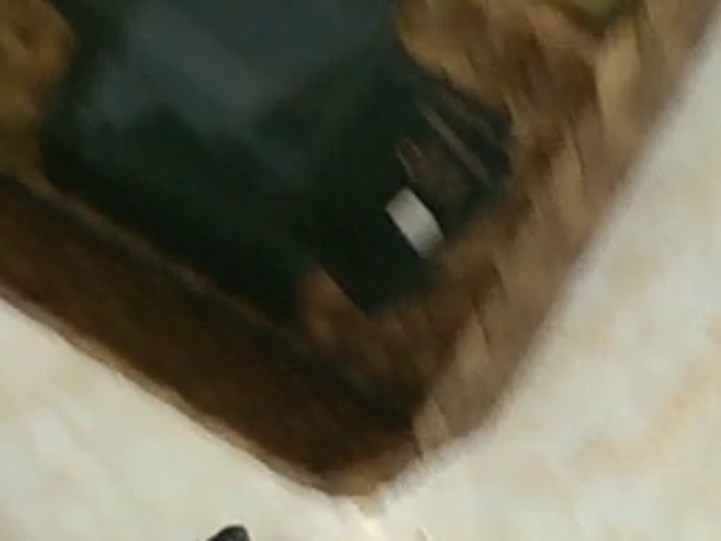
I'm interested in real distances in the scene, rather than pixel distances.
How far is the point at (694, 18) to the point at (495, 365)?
9.0cm
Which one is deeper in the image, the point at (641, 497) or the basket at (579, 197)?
The point at (641, 497)
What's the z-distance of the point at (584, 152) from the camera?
24.0cm
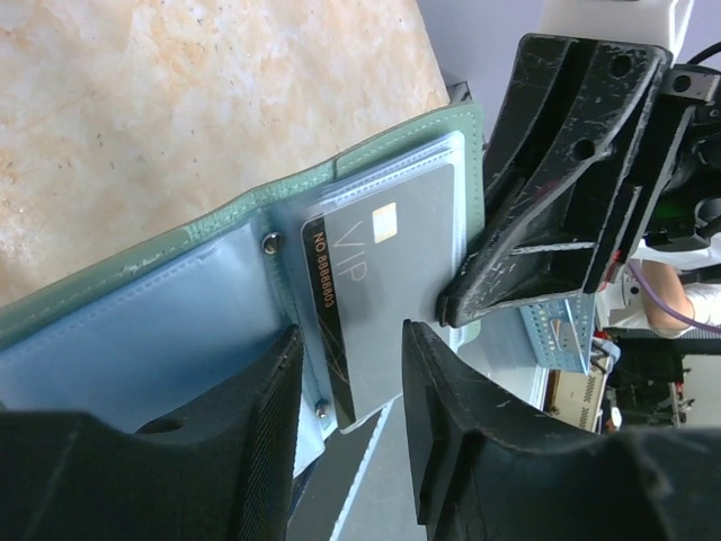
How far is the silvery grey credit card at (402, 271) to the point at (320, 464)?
26.9cm
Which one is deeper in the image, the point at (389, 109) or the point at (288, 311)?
The point at (389, 109)
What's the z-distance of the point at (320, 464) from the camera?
37.4cm
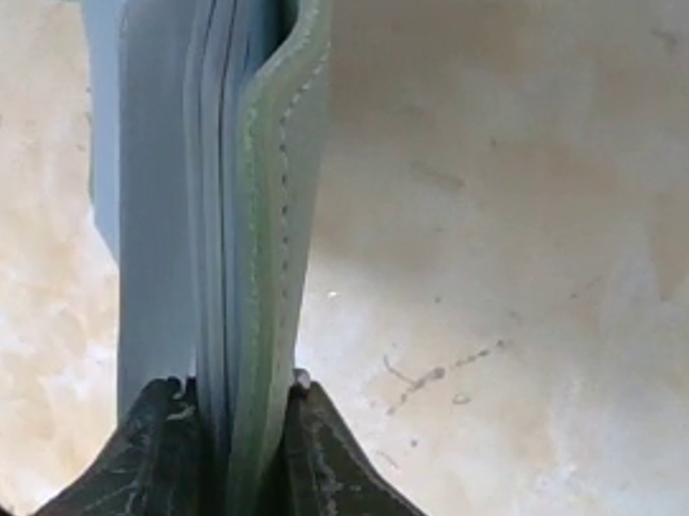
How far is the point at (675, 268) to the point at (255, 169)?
12.2cm
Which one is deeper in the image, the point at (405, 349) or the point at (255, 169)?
The point at (405, 349)
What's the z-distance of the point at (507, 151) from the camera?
22.4cm
